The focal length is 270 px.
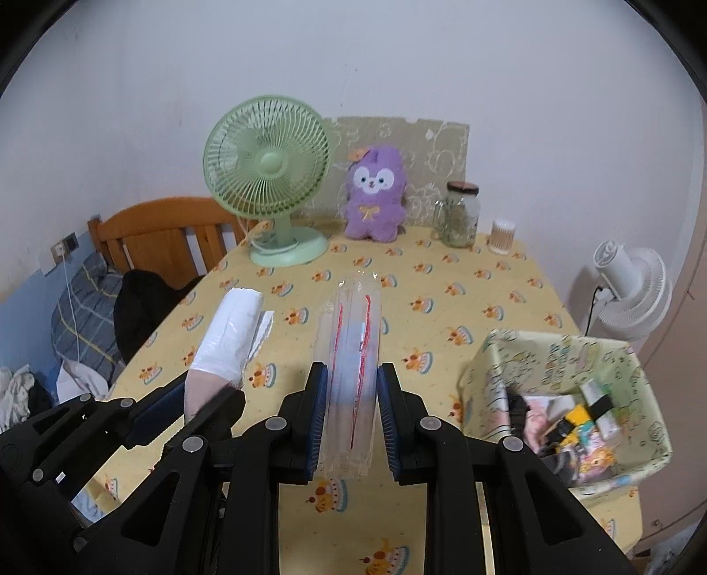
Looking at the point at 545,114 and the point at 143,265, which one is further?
the point at 143,265

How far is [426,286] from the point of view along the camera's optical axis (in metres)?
0.451

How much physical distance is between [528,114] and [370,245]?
526 millimetres

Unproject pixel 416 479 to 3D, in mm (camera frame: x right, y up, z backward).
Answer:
(19, -51, -66)

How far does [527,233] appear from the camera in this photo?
0.612 meters

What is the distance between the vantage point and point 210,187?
0.372 metres

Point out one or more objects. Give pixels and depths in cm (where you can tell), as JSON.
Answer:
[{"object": "glass jar", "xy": [460, 212]}, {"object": "white floor fan", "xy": [628, 283]}, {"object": "cotton-swab cup", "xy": [503, 231], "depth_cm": 51.9}, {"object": "purple plush toy", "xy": [376, 195], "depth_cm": 54.6}, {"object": "green desk fan", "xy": [270, 177], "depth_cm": 37.9}, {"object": "patterned paper box", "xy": [561, 354], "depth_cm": 20.5}]

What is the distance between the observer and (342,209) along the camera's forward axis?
2.236 feet

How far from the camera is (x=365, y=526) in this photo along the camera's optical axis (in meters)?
0.172

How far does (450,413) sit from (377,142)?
583 millimetres

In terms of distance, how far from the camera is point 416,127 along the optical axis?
524mm

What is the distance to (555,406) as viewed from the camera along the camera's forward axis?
21.6cm

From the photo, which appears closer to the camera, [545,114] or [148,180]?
[545,114]

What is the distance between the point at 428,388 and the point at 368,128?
1.863ft

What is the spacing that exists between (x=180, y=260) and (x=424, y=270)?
825mm

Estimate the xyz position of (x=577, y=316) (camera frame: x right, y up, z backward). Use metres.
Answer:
(0.801, -0.045, -0.718)

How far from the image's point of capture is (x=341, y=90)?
1.611 ft

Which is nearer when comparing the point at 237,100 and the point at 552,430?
the point at 552,430
